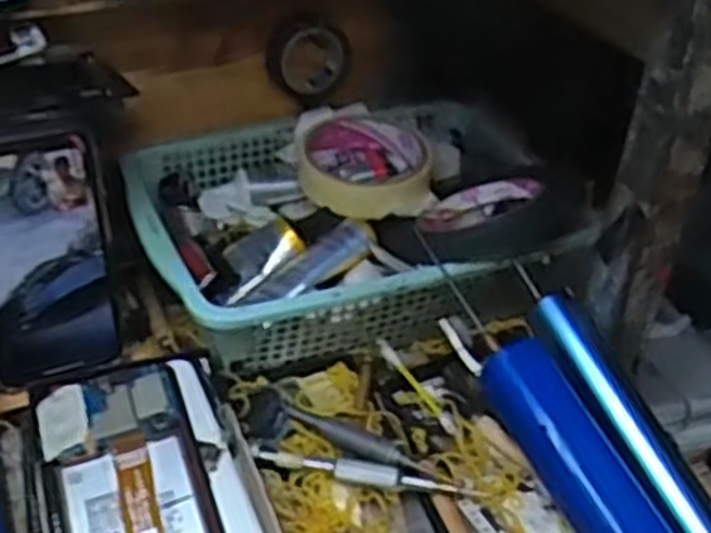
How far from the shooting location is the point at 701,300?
796mm

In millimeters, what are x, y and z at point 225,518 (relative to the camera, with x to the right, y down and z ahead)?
(-59, 115, 424)

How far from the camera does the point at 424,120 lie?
2.182ft

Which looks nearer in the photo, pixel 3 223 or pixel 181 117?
pixel 3 223

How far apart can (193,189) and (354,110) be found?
0.121 metres

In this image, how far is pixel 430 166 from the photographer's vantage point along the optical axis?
0.600 meters

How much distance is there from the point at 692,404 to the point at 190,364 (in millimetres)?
343

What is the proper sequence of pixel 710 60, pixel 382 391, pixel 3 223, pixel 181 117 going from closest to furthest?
pixel 710 60, pixel 3 223, pixel 382 391, pixel 181 117

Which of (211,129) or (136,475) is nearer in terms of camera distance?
(136,475)

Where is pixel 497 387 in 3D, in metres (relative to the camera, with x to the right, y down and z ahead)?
(0.072, 0.061, 0.476)

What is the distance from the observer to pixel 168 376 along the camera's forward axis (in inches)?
19.00

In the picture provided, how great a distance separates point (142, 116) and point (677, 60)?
0.332 meters

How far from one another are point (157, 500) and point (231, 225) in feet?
0.737

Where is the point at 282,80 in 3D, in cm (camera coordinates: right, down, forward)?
(-4.8, -12.2, 60.9)

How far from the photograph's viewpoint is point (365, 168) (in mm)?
621

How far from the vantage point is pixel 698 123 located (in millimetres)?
422

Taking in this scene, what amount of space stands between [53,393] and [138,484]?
7.9 cm

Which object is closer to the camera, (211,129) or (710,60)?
(710,60)

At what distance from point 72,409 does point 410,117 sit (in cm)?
32.1

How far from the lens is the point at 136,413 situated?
463 mm

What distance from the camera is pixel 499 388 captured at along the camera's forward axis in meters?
0.474

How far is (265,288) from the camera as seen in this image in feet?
1.789

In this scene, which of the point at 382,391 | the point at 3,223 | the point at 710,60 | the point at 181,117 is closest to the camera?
the point at 710,60
